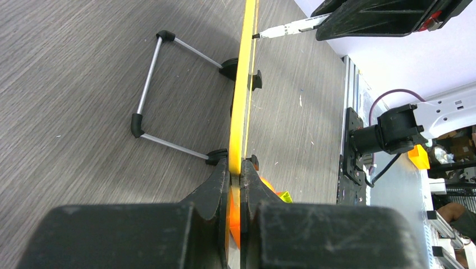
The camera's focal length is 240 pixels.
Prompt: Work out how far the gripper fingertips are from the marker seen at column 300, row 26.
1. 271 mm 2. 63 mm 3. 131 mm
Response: 3. 131 mm

